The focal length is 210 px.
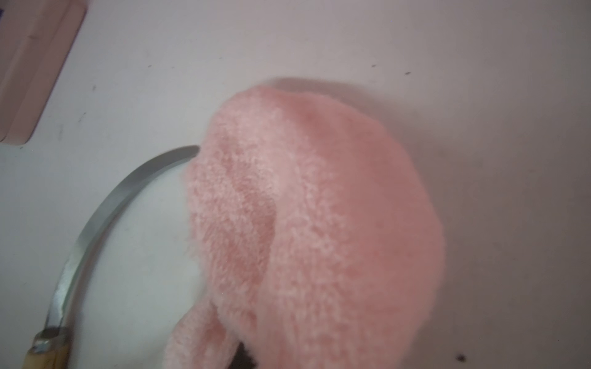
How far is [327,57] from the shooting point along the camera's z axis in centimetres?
13.7

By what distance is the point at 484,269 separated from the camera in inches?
3.79

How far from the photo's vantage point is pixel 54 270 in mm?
175

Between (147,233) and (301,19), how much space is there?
18.5 centimetres

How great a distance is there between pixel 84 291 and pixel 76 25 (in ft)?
0.869

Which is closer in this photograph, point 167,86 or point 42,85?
point 167,86

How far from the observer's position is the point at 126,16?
0.685 feet

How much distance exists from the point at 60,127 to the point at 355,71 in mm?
282

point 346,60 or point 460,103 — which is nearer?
point 460,103

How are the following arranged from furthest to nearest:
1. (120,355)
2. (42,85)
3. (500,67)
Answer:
(42,85)
(120,355)
(500,67)

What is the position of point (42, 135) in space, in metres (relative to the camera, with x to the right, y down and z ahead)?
(-0.253, -0.048, 0.214)

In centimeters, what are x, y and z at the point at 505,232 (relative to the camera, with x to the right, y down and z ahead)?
(10.3, 2.1, 9.7)

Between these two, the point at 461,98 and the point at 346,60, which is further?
the point at 346,60

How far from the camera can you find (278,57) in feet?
0.487

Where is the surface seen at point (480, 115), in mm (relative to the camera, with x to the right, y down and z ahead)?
(102, -33, 107)

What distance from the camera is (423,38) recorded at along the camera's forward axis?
4.81 inches

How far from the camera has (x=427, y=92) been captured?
0.116m

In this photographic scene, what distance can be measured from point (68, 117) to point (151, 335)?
0.703ft

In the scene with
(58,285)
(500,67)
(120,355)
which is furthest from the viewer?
(58,285)

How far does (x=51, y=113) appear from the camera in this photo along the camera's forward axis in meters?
0.216

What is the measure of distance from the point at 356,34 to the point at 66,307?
28.5 cm

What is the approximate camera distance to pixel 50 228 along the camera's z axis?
0.608 feet

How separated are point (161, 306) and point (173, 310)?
0.034 feet
